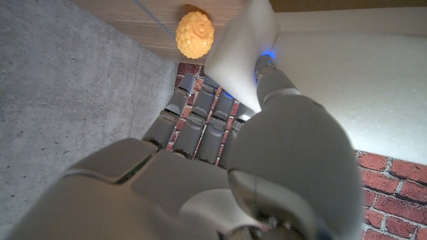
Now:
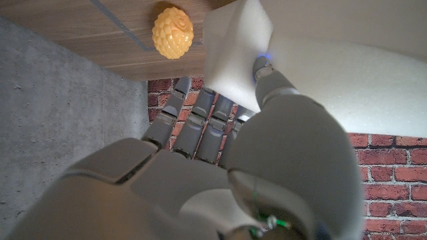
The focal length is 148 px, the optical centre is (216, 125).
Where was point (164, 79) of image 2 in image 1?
[193, 64]
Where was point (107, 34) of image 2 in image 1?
[143, 22]
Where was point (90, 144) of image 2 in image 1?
[121, 110]
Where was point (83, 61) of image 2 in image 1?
[125, 38]
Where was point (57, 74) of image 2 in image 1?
[103, 49]
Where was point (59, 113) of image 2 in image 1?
[100, 81]
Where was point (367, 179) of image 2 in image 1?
[379, 228]
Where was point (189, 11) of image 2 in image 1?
[213, 16]
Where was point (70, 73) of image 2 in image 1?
[113, 48]
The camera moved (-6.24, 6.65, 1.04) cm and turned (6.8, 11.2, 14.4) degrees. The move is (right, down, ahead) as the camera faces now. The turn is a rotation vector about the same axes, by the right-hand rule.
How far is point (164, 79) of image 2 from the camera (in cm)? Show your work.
Same point in image 1: (193, 64)
Lens distortion: small, but non-square pixels can throw off triangulation
Estimated depth: about 73.0 cm
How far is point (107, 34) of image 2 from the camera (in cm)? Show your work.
Same point in image 1: (143, 22)
Lens distortion: small, but non-square pixels can throw off triangulation
Estimated depth: about 39.2 cm
